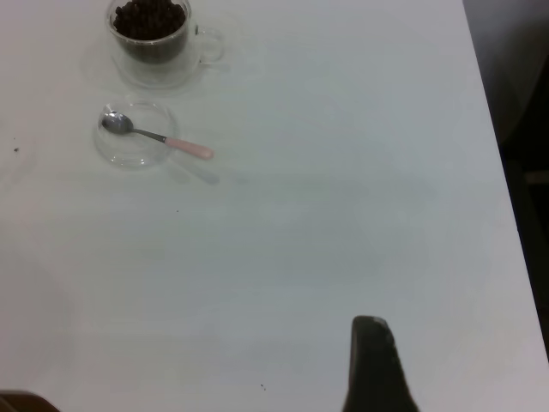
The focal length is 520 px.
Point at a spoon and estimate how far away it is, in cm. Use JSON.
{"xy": [115, 122], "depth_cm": 55.9}
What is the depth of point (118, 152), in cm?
54.6
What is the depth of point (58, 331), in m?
0.457
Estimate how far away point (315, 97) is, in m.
0.591
